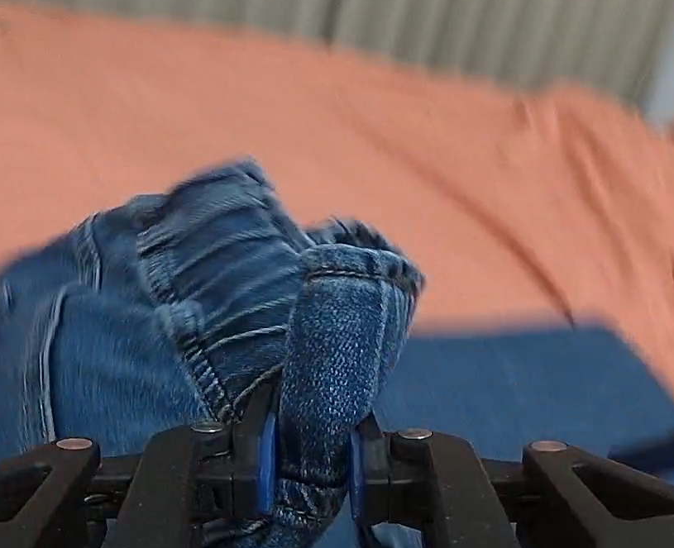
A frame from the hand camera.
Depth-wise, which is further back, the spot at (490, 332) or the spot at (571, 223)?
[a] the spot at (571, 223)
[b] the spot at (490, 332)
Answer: a
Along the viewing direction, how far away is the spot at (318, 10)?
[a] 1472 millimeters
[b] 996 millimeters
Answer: a
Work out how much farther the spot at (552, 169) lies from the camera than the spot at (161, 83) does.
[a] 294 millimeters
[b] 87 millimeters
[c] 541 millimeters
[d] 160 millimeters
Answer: d
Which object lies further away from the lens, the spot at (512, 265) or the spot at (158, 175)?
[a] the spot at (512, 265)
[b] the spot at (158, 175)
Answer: a
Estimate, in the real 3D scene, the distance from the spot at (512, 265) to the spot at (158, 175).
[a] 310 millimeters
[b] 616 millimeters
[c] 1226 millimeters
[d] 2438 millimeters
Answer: a
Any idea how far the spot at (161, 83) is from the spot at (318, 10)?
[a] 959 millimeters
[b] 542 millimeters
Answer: a
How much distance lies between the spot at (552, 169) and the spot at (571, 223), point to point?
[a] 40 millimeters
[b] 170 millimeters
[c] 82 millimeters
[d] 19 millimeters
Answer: b
